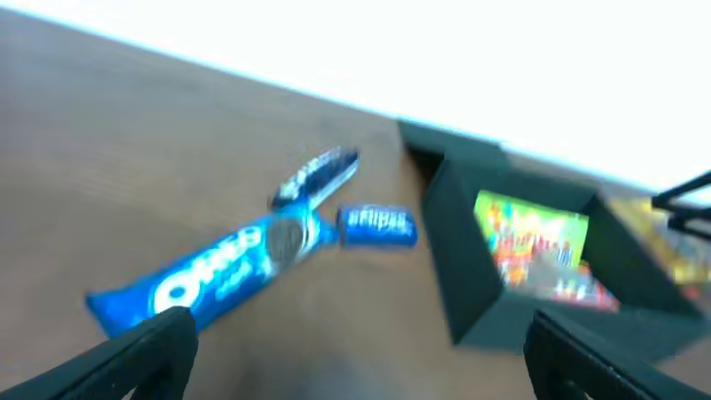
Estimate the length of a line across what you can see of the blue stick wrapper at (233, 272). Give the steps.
Physical size ≈ 17.8 cm
Endpoints: (104, 330), (333, 228)
Size in pixels = √((333 - 104)² + (330 - 228)²) = 251 px
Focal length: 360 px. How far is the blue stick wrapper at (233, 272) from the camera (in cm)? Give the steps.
Depth = focal length · physical size / size in pixels = 360 · 17.8 / 251 = 25.5 cm
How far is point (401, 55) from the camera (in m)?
0.591
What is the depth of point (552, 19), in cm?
54.8
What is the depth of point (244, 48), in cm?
59.0
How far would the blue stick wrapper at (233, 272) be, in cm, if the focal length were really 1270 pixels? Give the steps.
Depth = focal length · physical size / size in pixels = 1270 · 17.8 / 251 = 90.1 cm
